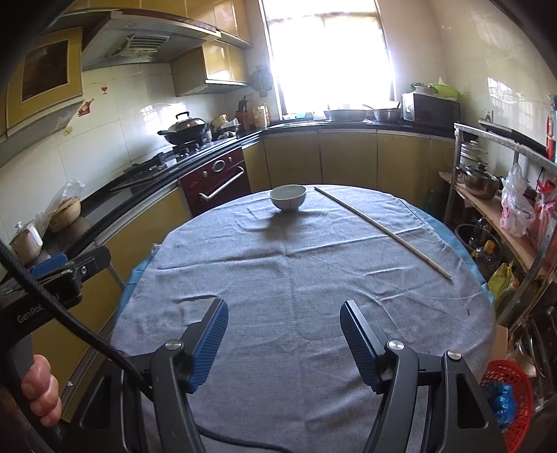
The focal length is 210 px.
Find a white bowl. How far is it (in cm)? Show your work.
Pixel: (288, 198)
Edges: (269, 198), (305, 198)
Apparent size = 305 - 269 = 36 px
Actual size ~ 10.9 cm
Distance from the camera = focal length * actual size / apparent size = 210 * 10.9 / 36 = 63.6 cm
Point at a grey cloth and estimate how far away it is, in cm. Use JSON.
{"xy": [296, 279], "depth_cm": 41.2}
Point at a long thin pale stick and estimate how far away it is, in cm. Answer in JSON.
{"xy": [395, 236], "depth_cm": 46.4}
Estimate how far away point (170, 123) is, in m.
1.250
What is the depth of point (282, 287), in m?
0.400
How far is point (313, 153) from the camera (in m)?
1.469
